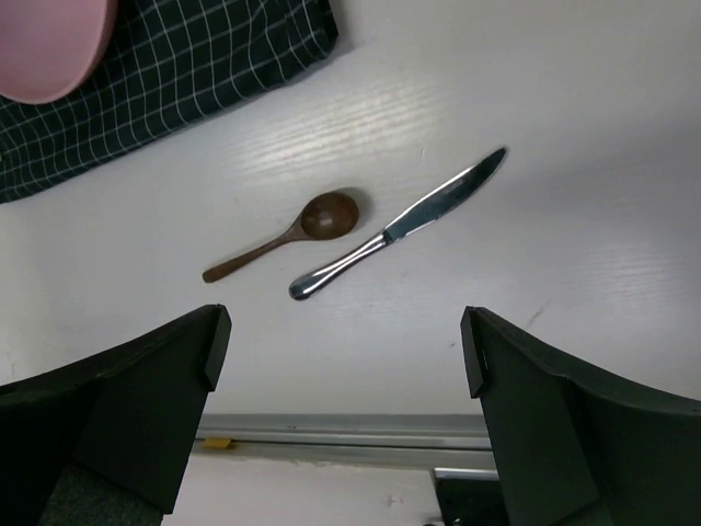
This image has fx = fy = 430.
**What distance separates pixel x=382, y=24 from the camera? Roughly is fine.**
Approximately 10 in.

**How much distance separates the camera from pixel x=198, y=230? Roughly is fine.**
It's 14 in away.

**Estimate depth: pixel x=233, y=344. Roughly is fine.**
Roughly 15 in.

**How much extra distance from the camera does pixel x=301, y=322 have compared with pixel x=668, y=183? Roughly is fine.**
Pixel x=301, y=322 is 5 in farther back.

**please estimate depth for pixel x=216, y=324
Roughly is fine.**
Around 6 in.

